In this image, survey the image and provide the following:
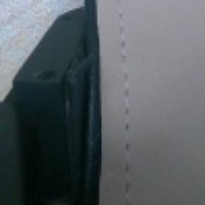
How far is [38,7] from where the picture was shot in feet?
0.382

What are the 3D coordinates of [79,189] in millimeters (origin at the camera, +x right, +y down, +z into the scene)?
(-3, 15, 81)

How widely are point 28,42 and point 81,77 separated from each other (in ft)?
0.127

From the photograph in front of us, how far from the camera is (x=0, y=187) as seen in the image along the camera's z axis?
0.208 feet

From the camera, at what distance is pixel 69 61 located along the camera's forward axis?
82 mm

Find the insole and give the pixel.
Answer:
(204, 7)

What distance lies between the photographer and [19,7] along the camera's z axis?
11.6cm

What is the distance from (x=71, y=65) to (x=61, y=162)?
0.017m

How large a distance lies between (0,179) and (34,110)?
0.017 m

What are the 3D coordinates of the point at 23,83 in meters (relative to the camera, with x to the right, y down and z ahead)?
(-0.013, -0.003, 0.078)

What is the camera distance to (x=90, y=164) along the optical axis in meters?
0.081

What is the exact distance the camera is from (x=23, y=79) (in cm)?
7.8

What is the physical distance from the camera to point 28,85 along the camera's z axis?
7.8cm

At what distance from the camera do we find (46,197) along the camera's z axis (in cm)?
8.2
